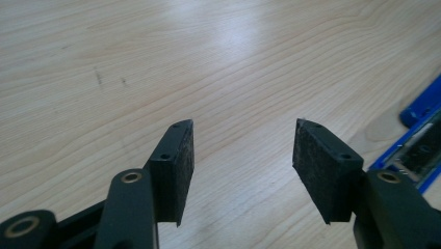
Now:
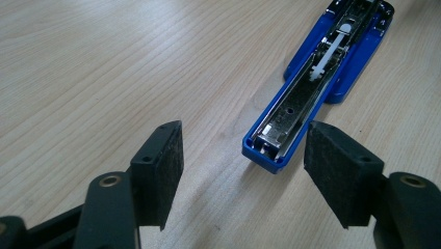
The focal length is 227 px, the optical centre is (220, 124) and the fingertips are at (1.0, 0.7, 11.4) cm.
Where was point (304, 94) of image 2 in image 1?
[439, 137]
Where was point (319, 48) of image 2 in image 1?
out of view
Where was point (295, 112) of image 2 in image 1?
[432, 151]
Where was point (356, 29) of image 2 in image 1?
out of view
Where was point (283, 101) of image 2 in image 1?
[416, 139]
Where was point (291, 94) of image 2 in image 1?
[426, 134]
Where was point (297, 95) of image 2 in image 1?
[433, 137]
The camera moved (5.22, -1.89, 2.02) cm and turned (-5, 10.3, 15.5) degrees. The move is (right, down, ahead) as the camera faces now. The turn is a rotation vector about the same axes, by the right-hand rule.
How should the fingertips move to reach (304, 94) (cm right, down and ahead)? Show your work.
Same point in image 1: (439, 137)
Lens distortion: small
With the camera's turn undone = (439, 137) rotated by (5, -10.3, -15.5) degrees = (367, 70)
Disparity in x = 367 − 304 = 63 px
Pixels from centre = 367 − 220 = 147 px
Depth = (focal length × move right − pixels from centre × move ahead) / disparity = (227 × 5.22 − 147 × 2.02) / 63 = (1184.94 − 296.94) / 63 = 888 / 63 = 14.1 cm
Right of the camera = (x − centre x) × depth / focal length = (304 − 220) × 14.1 / 227 = 5.2 cm
Down from the camera = (y − centre y) × depth / focal length = (94 − 124) × 14.1 / 227 = -1.9 cm
From the fingertips = (right, down, depth) − fingertips = (5.2, -1.9, 14.1) − (1.0, 0.7, 11.4) = (4.2, -2.6, 2.7) cm
Would the fingertips close on that exact spot? no
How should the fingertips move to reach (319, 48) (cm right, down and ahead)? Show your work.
Same point in image 1: out of view, so can't triangulate
Depth ≈ 16.0 cm
Right of the camera ≈ 7.1 cm
Down from the camera ≈ -5.5 cm
From the fingertips = (right, down, depth) − fingertips = (7.1, -5.5, 16.0) − (1.0, 0.7, 11.4) = (6.1, -6.2, 4.6) cm
Would the fingertips close on that exact spot? no
